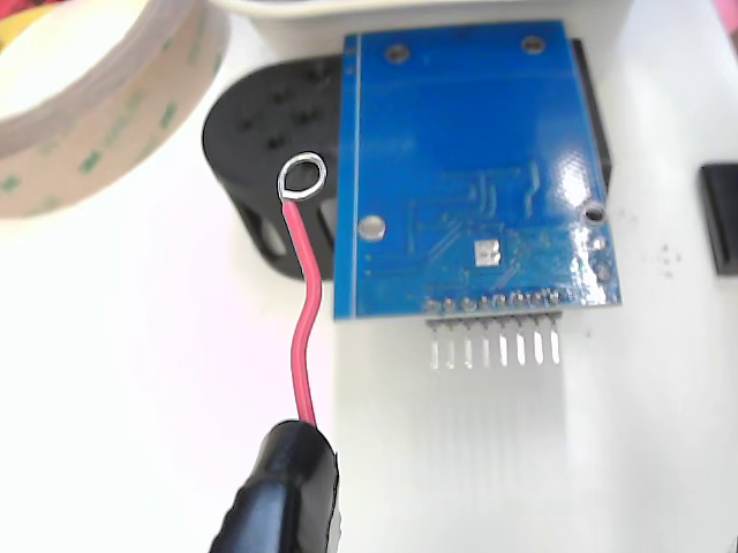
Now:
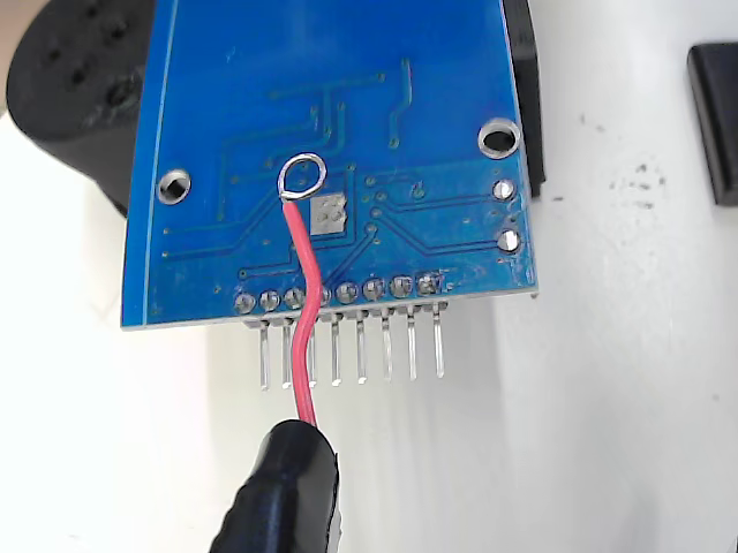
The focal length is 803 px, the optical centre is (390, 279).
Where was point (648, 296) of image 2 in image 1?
[669, 337]
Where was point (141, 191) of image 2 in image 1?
[346, 229]
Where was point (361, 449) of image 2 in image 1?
[464, 440]
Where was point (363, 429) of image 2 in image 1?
[466, 426]
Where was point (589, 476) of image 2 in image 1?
[629, 459]
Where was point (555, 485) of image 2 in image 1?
[605, 466]
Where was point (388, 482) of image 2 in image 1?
[484, 464]
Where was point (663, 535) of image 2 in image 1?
[682, 501]
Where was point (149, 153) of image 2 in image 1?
[351, 205]
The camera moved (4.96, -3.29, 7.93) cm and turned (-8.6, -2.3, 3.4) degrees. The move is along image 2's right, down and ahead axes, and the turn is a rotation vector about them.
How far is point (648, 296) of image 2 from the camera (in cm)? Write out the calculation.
In image 1: (669, 337)
Lens distortion: too large to triangulate
Depth by eye: about 21.1 cm
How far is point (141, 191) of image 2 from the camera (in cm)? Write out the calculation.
In image 1: (346, 229)
Lens distortion: too large to triangulate
Depth by eye: about 16.8 cm
